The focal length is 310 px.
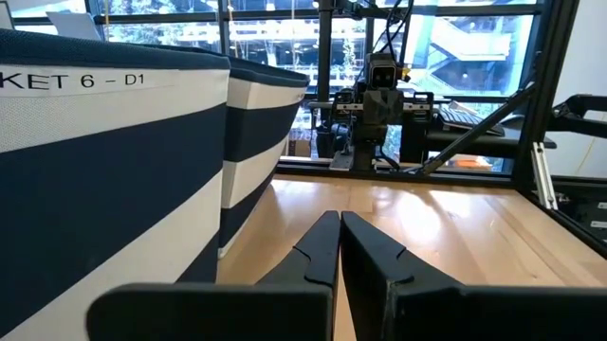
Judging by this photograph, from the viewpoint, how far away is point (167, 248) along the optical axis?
8.37 inches

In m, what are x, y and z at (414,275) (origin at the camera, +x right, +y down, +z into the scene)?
(0.022, 0.021, 0.062)

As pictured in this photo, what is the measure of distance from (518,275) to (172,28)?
3522 millimetres

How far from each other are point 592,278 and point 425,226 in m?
0.222

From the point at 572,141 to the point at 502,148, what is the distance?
2.327 m

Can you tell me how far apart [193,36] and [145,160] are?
3.389m

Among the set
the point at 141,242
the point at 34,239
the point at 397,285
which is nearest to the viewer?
the point at 397,285

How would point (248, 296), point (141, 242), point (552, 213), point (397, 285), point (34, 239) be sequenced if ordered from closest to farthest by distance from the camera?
point (248, 296) < point (397, 285) < point (34, 239) < point (141, 242) < point (552, 213)

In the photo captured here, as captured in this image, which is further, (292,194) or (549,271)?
(292,194)

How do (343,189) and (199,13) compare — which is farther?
(199,13)

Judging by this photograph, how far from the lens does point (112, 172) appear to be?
0.143 m

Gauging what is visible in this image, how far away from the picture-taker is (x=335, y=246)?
7.6 cm

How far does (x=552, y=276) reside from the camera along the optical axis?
0.409m

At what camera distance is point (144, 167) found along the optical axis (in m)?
0.168

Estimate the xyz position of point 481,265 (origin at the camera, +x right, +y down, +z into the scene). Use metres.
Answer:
(0.246, 0.129, 0.428)

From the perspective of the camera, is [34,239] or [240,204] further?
[240,204]

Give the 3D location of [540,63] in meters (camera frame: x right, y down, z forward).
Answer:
(0.492, -0.231, 0.638)

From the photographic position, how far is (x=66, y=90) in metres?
0.112

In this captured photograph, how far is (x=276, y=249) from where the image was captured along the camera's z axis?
0.459 metres

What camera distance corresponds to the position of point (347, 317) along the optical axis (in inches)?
13.24

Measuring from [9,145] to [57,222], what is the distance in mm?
35

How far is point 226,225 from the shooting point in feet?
1.330

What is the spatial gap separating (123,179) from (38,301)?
2.36 inches
